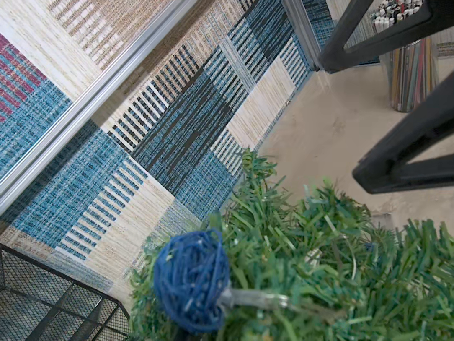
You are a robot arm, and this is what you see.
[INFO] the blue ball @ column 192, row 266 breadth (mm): 23
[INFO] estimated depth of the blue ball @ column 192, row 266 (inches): 3.5
